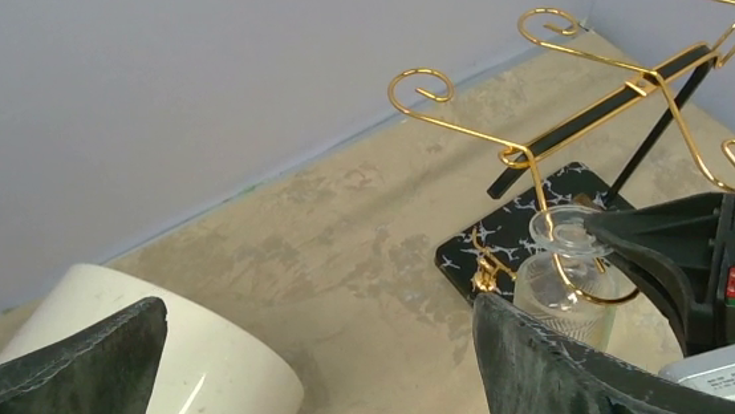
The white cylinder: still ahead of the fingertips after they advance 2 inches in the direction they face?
Yep.
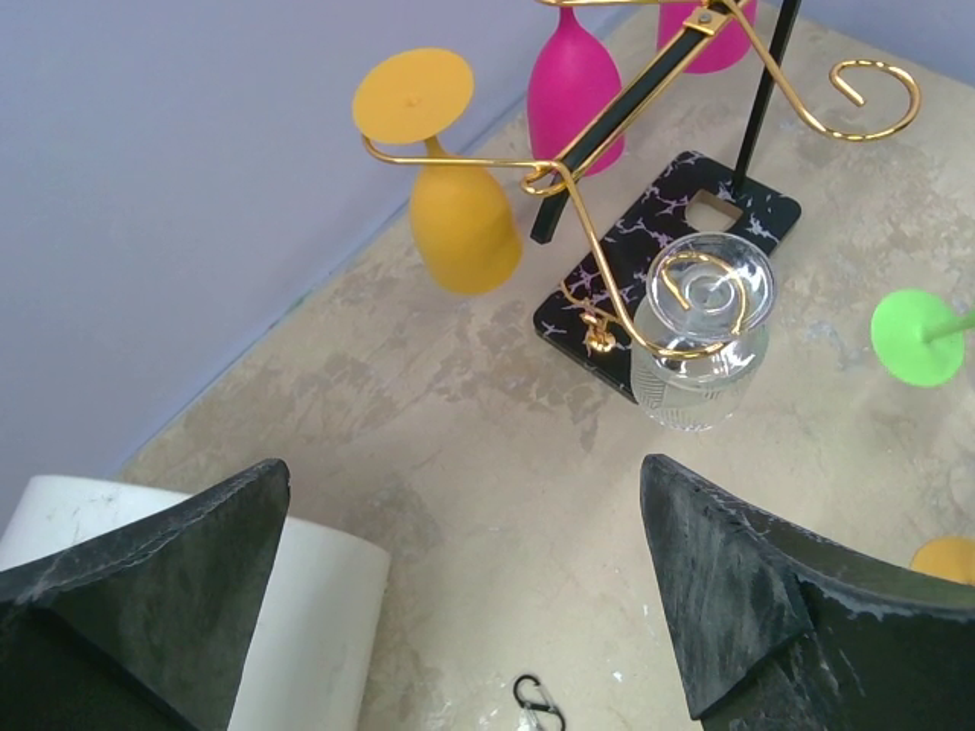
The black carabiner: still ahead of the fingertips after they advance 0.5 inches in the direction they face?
Yep.
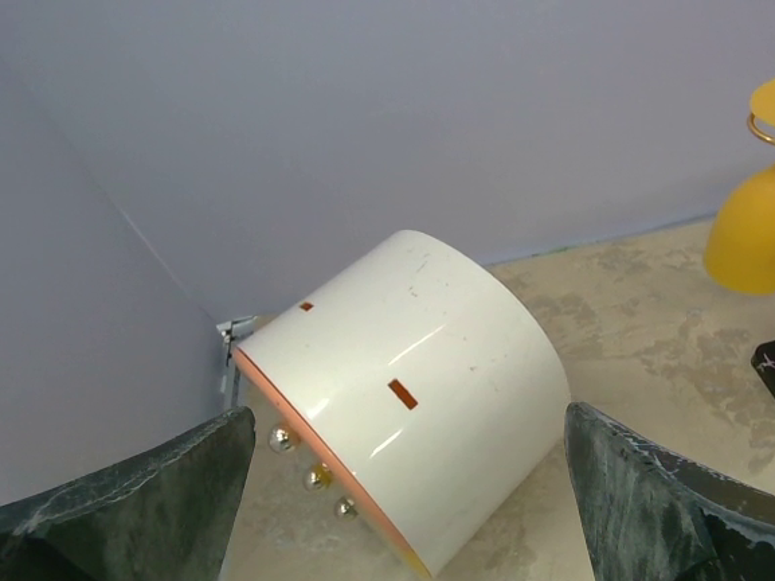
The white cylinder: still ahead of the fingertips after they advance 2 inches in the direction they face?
Yep.
